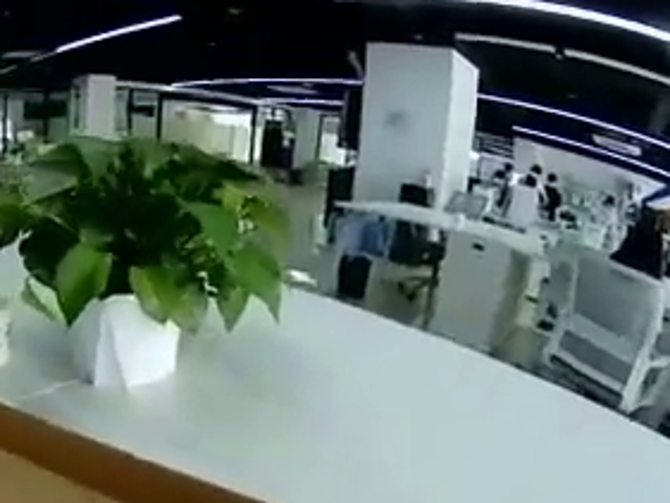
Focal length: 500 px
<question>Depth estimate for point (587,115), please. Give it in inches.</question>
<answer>Maybe 231.3 inches.</answer>
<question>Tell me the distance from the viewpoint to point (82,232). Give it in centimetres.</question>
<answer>That's 44.8 centimetres.</answer>
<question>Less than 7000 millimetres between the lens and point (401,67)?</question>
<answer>yes</answer>
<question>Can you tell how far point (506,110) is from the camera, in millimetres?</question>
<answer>About 6533 millimetres.</answer>
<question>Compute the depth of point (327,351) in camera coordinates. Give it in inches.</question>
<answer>30.1 inches or so.</answer>
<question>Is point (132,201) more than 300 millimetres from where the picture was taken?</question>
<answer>yes</answer>
